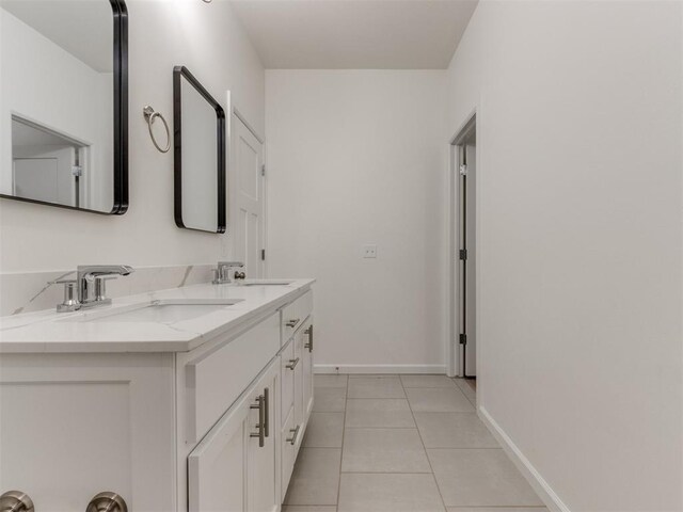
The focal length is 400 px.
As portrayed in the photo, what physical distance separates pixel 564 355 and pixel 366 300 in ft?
6.36

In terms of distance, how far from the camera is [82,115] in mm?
1141

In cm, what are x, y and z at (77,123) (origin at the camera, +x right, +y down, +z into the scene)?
(-75, -38, 112)

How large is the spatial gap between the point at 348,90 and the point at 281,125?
619mm

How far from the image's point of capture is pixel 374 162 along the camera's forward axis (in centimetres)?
322

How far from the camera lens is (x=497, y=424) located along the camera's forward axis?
2080 millimetres

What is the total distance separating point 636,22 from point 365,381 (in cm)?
265

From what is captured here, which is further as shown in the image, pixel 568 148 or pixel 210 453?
pixel 568 148

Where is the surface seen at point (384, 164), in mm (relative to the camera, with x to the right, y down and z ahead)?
(351, -741, 3221)

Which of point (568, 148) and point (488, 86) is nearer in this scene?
point (568, 148)

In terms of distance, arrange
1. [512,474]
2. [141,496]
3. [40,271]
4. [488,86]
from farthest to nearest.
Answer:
[488,86]
[512,474]
[40,271]
[141,496]

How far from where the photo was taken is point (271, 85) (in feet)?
10.7

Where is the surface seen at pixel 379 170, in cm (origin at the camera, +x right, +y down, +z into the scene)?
(31, -70, 322)

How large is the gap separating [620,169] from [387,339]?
2378 millimetres

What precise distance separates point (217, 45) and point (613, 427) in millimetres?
2436

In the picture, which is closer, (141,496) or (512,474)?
(141,496)

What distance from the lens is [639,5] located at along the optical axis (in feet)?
3.34

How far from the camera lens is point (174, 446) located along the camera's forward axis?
61cm

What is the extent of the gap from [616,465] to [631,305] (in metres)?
0.46

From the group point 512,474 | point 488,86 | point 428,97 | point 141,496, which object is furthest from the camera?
point 428,97

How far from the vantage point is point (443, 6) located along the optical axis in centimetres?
240

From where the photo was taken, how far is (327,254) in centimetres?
324

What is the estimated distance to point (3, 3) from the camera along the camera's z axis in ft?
2.94
